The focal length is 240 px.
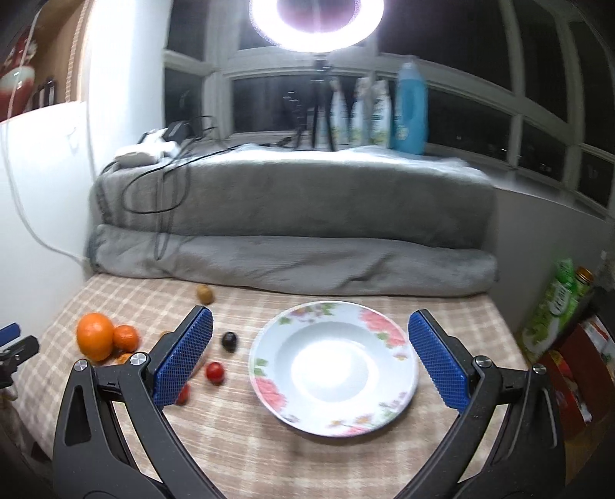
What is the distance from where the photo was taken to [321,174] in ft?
1.110

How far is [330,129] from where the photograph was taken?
1.427ft

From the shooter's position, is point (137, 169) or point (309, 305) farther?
point (137, 169)

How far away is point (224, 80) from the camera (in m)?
0.884

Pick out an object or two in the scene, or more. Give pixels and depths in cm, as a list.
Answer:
- empty floral white plate (333, 369): 24.3 cm

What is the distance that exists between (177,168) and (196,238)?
130 millimetres

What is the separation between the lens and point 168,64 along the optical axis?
54.1 cm

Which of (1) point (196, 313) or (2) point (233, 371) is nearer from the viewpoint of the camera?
(1) point (196, 313)

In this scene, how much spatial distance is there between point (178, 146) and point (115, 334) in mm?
399

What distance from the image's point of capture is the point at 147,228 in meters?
0.411

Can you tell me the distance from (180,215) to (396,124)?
0.606m

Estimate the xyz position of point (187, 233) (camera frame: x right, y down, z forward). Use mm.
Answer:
(-229, -16, 407)

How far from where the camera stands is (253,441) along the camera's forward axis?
162 millimetres

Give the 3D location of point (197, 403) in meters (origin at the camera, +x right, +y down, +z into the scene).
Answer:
(-0.121, 0.176, 0.193)

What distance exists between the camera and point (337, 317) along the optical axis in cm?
29.2

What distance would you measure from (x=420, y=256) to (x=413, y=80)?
0.497 metres

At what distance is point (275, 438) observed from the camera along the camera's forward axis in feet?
0.552

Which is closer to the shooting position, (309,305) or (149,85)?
(309,305)
